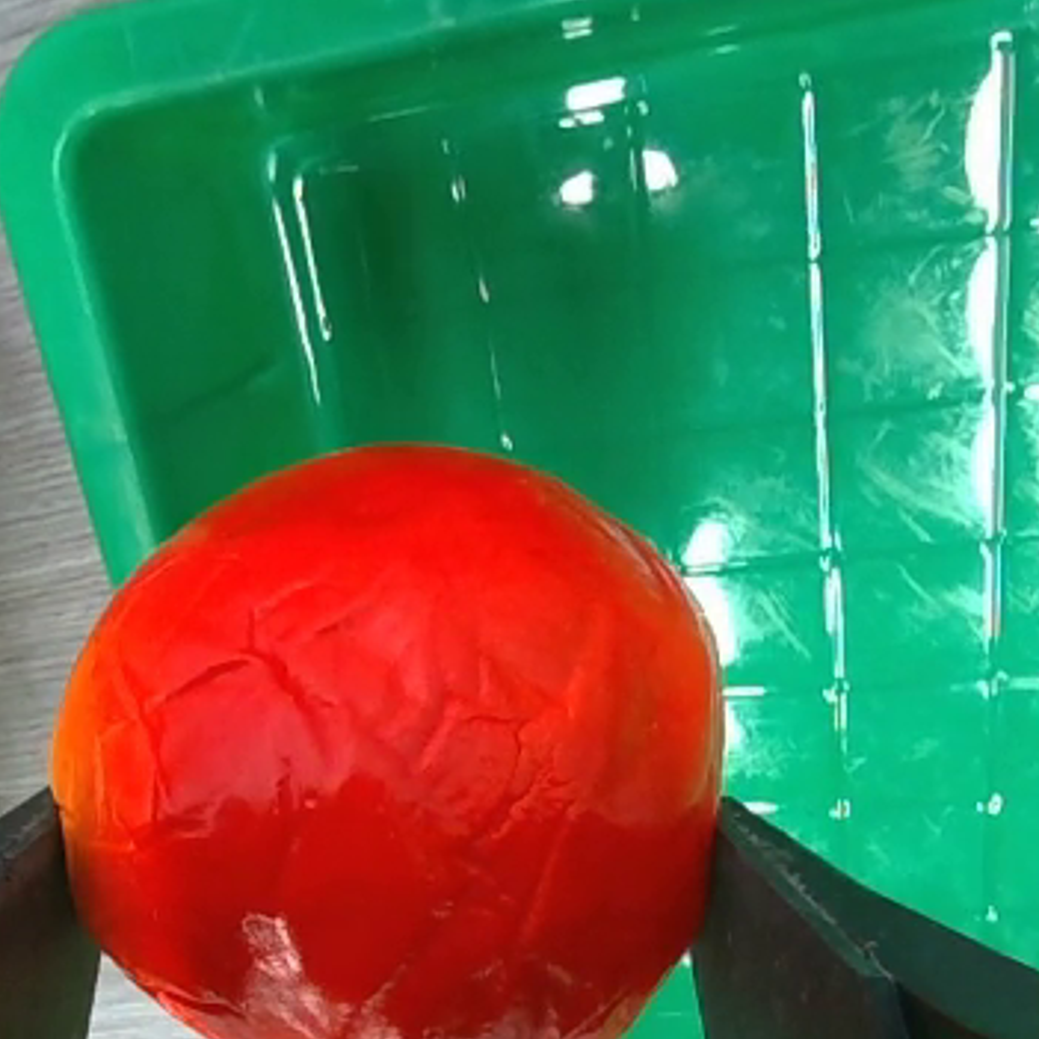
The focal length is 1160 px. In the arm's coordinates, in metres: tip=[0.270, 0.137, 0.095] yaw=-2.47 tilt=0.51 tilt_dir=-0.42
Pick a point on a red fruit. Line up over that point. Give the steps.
Red fruit: pixel (392, 741)
Going straight down, the gripper lands at: (402, 822)
Error right in the image: about 0.007 m
Error up in the image: about 0.028 m
Image right, in the arm's axes = (cos(yaw), sin(yaw)) = (cos(-2.47), sin(-2.47)) = (-0.783, -0.622)
Image up, in the arm's axes = (-sin(yaw), cos(yaw)) = (0.622, -0.783)
Move = error right * image right + error up * image up = 0.007 * (-0.783, -0.622) + 0.028 * (0.622, -0.783) = (0.012, -0.026) m
Target = tip + move = (0.270, 0.137) + (0.012, -0.026) = (0.282, 0.111) m
Distance to move = sqrt(0.012^2 + (-0.026)^2) = 0.029 m
Already lined up (within 0.02 m)? 0.029 >= 0.02, so no
